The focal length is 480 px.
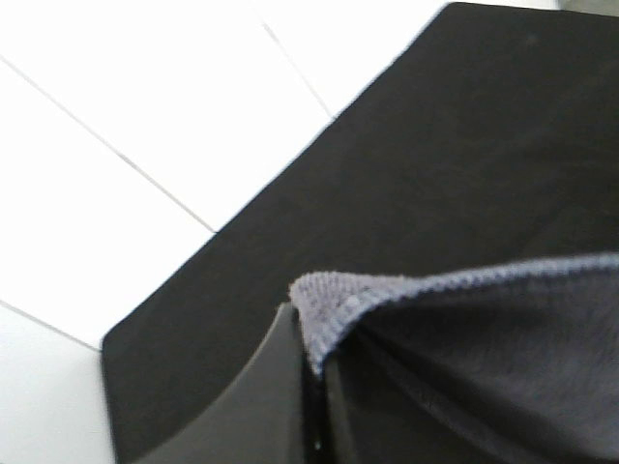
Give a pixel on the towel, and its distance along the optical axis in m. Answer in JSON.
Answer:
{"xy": [329, 299], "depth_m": 0.107}

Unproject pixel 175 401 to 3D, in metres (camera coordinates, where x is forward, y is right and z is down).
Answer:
(0.879, -0.241, 0.349)

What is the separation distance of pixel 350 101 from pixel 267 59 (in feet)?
0.794

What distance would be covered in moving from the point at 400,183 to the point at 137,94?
1.766ft

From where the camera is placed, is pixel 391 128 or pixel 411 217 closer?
pixel 411 217

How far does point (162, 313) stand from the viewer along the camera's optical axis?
1.064 m

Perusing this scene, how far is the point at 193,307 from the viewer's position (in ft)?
3.332

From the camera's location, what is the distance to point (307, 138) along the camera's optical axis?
1.156 m

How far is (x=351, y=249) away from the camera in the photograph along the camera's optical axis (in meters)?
0.860

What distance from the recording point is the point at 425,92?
1012 millimetres

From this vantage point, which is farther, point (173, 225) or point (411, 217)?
point (173, 225)

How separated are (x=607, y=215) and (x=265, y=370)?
68.6 cm

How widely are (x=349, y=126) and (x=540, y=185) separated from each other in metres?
0.476

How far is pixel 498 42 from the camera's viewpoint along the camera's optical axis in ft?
3.200

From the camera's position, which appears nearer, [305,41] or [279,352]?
[279,352]

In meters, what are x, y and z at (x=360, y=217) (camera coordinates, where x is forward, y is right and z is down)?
(0.897, 0.099, 0.012)

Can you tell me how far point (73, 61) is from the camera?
86.2 centimetres

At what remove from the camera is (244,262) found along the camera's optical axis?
3.318 feet
